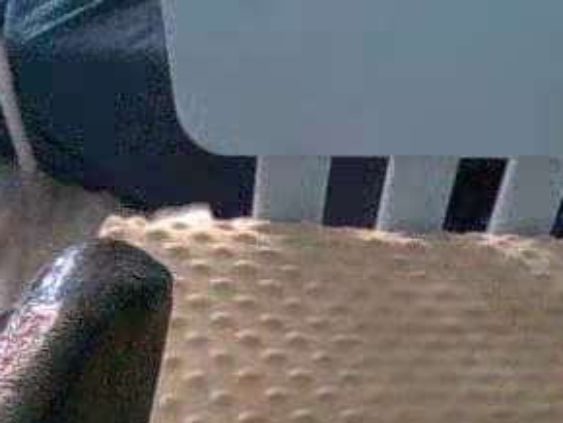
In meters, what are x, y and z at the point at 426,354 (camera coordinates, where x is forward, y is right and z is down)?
(0.454, 0.085, 0.084)

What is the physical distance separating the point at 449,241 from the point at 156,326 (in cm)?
45.1

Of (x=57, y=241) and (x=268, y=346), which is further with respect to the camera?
(x=57, y=241)

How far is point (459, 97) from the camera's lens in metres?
0.493

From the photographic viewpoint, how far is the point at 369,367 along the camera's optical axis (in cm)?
44.2

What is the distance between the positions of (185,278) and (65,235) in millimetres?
569

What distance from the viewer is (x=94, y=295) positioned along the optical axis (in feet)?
0.275

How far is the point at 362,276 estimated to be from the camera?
0.493 meters

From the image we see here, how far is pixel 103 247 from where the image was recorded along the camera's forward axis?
0.314 feet

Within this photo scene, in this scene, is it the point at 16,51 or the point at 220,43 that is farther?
the point at 16,51

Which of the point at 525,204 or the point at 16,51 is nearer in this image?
the point at 525,204

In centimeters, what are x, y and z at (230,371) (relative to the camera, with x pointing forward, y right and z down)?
(43.0, -2.7, 8.7)

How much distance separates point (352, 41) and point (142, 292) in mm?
387

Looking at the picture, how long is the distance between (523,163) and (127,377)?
496mm

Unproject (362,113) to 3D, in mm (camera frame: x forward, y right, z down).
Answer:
(488, 50, -60)

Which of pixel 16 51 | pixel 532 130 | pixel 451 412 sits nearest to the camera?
pixel 451 412

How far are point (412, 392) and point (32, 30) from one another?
2.171ft

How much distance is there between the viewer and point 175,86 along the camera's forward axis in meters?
0.459

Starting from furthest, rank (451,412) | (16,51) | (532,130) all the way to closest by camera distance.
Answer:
1. (16,51)
2. (532,130)
3. (451,412)

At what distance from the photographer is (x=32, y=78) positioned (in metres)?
0.922

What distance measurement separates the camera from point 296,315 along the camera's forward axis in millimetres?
464

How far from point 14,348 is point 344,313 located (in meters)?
0.404

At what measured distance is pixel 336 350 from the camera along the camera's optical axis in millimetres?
449
